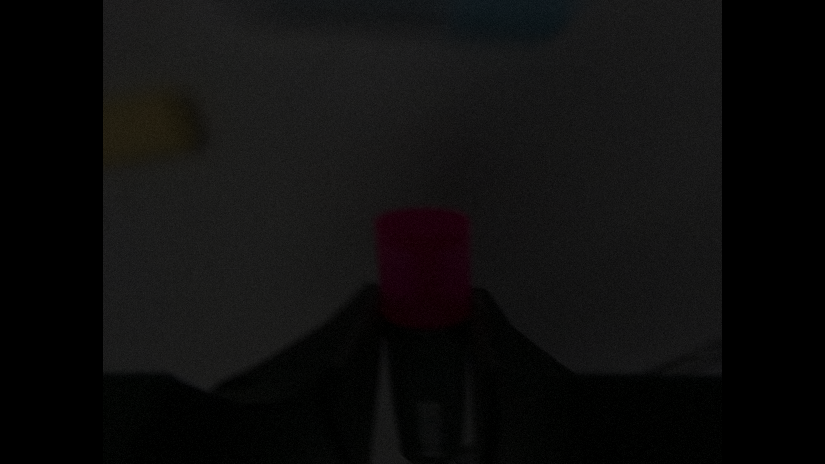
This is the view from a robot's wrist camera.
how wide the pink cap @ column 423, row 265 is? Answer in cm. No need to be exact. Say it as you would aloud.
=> three centimetres
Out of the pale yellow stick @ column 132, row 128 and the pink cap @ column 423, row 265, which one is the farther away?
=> the pale yellow stick
